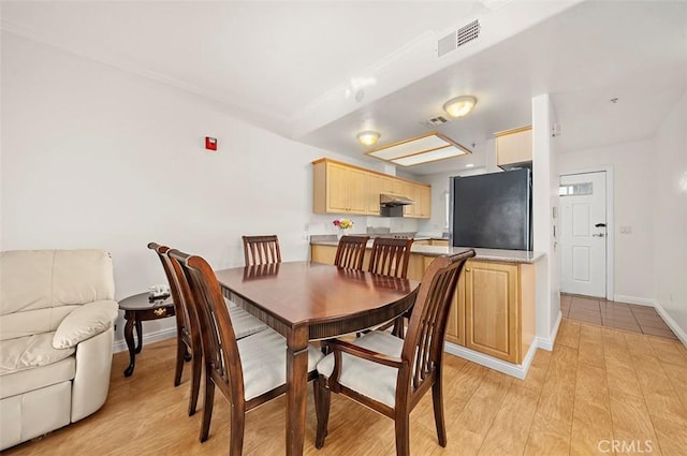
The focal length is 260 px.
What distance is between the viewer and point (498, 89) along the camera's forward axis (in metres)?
2.38

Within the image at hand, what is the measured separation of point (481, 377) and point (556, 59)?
245 cm

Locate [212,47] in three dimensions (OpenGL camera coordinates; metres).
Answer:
(-1.15, 1.57, -2.27)

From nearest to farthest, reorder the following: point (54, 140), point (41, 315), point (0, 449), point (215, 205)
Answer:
point (0, 449) < point (41, 315) < point (54, 140) < point (215, 205)

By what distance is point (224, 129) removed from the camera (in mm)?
3082

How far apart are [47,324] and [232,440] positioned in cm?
169

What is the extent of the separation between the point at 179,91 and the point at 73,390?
2.70m

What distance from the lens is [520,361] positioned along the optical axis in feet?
6.53

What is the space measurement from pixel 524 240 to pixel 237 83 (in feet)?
11.0

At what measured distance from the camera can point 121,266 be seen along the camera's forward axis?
2.42 metres

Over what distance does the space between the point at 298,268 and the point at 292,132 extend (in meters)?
2.26

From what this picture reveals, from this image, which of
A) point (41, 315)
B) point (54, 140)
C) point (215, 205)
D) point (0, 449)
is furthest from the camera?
point (215, 205)

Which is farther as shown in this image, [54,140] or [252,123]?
[252,123]

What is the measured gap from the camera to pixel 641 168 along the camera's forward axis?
3783 millimetres

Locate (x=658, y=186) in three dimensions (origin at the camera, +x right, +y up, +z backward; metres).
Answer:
(4.12, 0.55, -3.41)

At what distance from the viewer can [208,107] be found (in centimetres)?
296

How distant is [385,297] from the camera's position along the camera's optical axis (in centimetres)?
135

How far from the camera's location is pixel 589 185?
422cm

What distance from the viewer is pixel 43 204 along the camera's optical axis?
2.10 m

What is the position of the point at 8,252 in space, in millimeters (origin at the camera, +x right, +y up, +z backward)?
(-2347, -173, -1824)

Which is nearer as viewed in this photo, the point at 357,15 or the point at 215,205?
the point at 357,15

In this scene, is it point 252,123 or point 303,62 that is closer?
point 303,62

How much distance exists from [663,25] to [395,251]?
2166 mm
